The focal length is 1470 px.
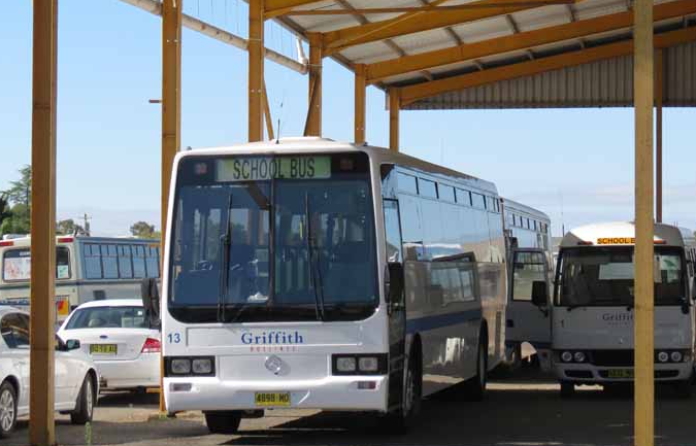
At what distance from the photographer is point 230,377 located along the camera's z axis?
14.5 m

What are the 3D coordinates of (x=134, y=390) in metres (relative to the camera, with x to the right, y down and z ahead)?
(-3.58, 2.82, 24.65)

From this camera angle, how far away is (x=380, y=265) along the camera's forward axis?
14.5m

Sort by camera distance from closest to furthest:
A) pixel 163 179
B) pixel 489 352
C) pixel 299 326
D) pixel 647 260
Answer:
1. pixel 647 260
2. pixel 299 326
3. pixel 163 179
4. pixel 489 352

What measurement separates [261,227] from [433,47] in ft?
66.8

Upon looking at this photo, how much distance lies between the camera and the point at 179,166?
15.0 metres

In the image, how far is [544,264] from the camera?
27.7m

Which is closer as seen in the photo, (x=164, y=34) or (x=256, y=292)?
(x=256, y=292)

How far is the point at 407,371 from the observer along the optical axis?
1553 cm

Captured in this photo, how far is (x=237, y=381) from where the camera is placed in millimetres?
14467

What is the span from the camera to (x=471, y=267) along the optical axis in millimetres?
20783

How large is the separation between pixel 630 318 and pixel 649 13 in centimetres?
1204

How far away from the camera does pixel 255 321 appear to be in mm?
14452

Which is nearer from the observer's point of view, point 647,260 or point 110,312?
point 647,260

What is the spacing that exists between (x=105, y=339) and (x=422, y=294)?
6629mm

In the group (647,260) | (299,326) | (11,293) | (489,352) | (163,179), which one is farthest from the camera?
(11,293)

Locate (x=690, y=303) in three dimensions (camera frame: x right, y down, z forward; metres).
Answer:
(4.77, 1.12, 20.52)

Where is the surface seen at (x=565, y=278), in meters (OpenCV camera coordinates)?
(3.11, 0.80, 21.02)

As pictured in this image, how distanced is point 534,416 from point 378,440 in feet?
11.6

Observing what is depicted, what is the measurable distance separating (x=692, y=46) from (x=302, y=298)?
28.0 meters

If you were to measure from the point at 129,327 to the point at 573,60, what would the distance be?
20215 mm

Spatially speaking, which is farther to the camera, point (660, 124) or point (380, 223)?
point (660, 124)

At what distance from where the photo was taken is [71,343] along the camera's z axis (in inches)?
681
